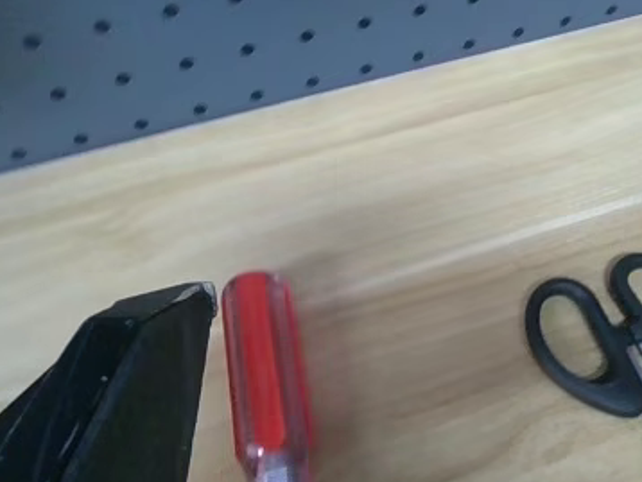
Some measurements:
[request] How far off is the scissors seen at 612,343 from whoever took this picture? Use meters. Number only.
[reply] 0.220
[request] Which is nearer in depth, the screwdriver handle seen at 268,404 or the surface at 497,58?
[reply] screwdriver handle seen at 268,404
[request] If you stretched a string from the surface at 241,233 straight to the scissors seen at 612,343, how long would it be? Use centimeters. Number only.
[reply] 13.8
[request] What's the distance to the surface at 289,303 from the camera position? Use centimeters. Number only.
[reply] 22.9
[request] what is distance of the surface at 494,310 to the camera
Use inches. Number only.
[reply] 9.4
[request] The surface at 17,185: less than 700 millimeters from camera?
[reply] Yes.
